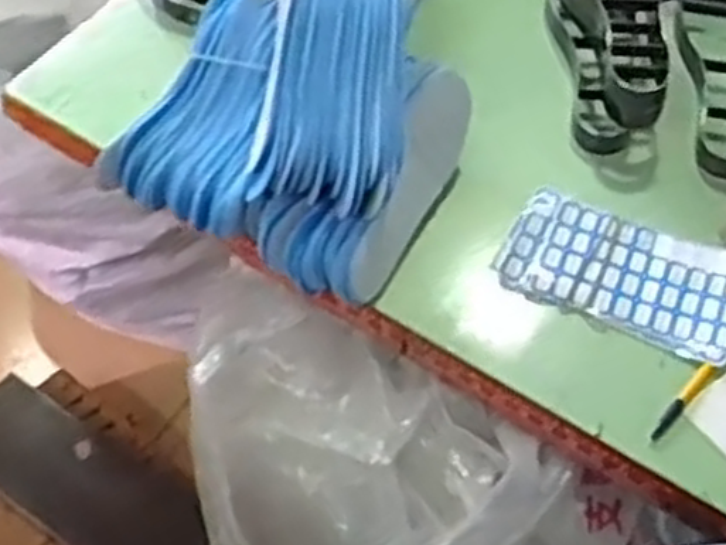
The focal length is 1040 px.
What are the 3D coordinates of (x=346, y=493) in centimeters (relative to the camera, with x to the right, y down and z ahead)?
(-1.5, 20.8, 97.6)

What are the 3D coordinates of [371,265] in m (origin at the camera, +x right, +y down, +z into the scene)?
(0.008, -0.006, 0.950)

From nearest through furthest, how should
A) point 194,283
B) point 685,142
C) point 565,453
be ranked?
point 565,453
point 685,142
point 194,283

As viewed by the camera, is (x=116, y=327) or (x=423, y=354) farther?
(x=116, y=327)

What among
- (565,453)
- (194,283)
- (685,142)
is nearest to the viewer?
(565,453)

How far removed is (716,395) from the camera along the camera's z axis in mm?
911

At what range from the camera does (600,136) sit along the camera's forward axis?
1.060 metres

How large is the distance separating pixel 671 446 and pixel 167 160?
525 millimetres

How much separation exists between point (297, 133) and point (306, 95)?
35mm

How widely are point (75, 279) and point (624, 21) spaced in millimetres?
962

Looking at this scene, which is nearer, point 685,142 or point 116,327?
point 685,142

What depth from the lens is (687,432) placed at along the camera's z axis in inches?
35.34

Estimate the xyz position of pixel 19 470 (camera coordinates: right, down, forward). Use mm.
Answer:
(-503, 291, 1547)

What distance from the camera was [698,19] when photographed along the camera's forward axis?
3.872ft

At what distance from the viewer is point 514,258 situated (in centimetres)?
99.9

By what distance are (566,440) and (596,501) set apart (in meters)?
0.066

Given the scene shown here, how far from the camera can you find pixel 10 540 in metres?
1.475

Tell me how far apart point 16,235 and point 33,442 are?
0.308m

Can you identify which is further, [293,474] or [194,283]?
[194,283]

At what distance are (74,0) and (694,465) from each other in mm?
1072

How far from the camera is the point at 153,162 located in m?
0.985

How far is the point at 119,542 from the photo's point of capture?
144.7 cm

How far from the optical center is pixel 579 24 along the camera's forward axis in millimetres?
1108
